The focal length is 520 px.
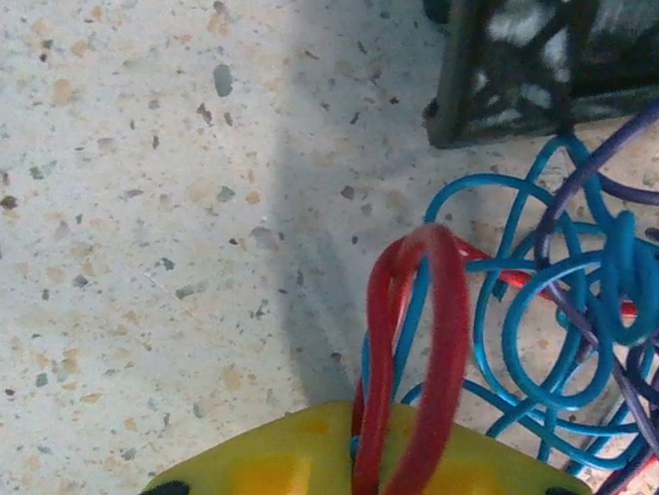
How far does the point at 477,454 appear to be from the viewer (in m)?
0.070

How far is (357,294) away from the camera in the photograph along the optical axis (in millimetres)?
95

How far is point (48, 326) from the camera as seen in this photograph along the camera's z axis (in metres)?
0.090

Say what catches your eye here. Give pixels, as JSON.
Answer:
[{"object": "cables", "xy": [625, 321]}]

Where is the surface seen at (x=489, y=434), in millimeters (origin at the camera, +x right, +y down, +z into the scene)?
(30, 35, 96)

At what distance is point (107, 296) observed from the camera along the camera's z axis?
0.091 metres

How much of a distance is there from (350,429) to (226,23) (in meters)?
0.071

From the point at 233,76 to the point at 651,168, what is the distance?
83 millimetres

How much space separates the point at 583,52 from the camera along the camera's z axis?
60mm

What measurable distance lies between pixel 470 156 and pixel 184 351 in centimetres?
6.3

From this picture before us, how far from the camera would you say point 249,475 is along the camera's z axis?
71 millimetres

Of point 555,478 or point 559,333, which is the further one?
point 559,333

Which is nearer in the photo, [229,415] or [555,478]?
[555,478]

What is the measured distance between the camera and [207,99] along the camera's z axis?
91mm

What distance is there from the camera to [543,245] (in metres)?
0.083

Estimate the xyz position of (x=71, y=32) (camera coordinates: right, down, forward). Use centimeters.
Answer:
(-4.4, -3.6, 8.9)

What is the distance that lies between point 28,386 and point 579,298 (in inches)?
3.66

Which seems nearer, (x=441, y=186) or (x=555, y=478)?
(x=555, y=478)
